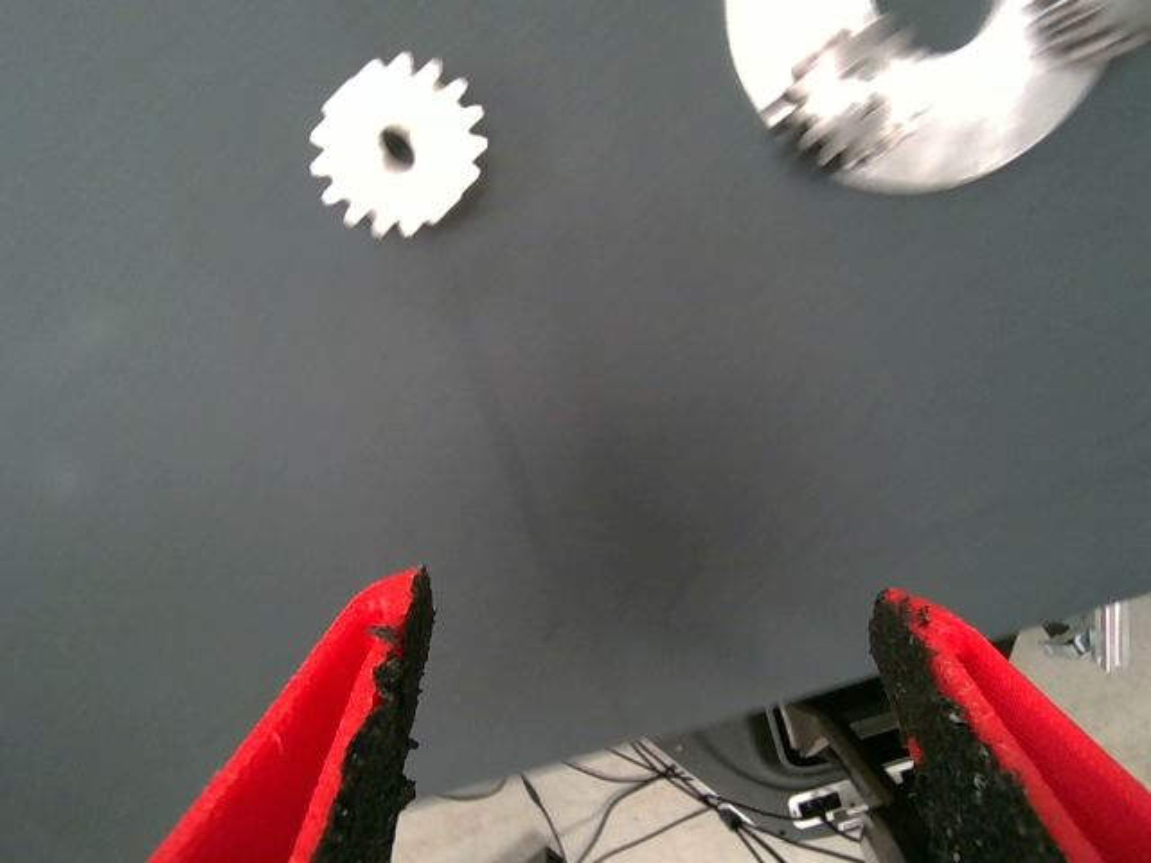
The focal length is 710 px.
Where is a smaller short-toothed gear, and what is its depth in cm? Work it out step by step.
Pixel: (398, 144)
Endpoints: (340, 87), (454, 202)
Apparent size = sqrt((454 - 340)**2 + (202 - 87)**2) = 162 px
Physical size ~ 5.0 cm
Distance from the camera = focal length * physical size / apparent size = 710 * 5.0 / 162 = 21.9 cm
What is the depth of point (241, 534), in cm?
29.1
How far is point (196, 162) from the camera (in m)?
0.25
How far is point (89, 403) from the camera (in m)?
0.27
